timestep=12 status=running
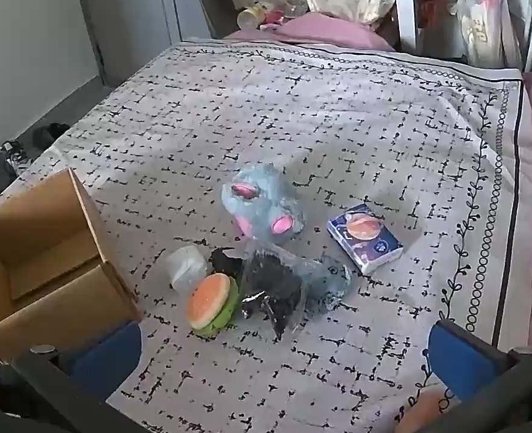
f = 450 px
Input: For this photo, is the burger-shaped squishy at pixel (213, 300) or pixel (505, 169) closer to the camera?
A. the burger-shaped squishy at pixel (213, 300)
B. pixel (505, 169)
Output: A.
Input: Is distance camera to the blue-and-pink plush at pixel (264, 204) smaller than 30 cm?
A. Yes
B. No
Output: B.
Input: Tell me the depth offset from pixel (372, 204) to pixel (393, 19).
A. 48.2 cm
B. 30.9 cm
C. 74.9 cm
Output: A.
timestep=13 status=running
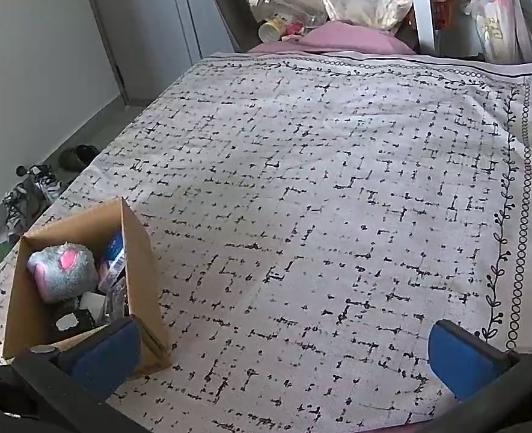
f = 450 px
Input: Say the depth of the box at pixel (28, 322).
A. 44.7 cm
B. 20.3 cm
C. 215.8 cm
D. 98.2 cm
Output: A.
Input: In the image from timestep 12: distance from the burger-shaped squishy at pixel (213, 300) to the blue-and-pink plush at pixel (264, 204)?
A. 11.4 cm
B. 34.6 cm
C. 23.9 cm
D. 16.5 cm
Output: A.
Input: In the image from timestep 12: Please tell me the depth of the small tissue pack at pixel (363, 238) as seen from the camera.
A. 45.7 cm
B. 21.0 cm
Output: A.
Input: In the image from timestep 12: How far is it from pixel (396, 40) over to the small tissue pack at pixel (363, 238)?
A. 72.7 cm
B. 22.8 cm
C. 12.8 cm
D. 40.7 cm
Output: A.
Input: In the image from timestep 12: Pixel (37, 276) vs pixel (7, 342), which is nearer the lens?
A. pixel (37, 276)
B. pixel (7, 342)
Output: B.
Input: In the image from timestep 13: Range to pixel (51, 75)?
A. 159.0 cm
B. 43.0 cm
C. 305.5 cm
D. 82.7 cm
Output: A.
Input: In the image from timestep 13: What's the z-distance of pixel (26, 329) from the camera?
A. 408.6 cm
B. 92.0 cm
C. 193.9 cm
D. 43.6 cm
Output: D.
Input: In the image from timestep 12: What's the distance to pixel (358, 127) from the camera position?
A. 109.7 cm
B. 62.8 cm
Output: B.
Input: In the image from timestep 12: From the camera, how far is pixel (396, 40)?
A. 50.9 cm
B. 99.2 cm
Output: B.
